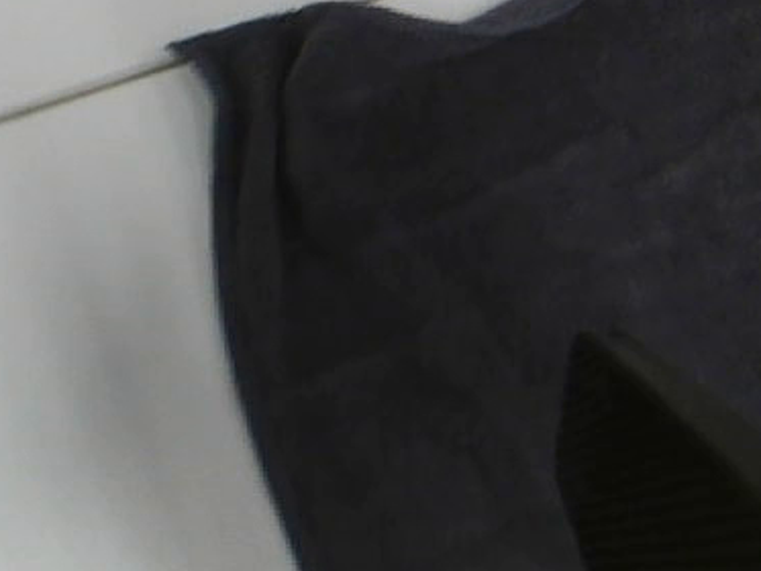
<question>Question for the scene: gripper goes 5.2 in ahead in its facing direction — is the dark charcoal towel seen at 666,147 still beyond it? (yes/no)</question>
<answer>yes</answer>
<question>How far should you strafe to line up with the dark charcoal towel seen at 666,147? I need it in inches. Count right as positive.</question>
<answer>4.8</answer>
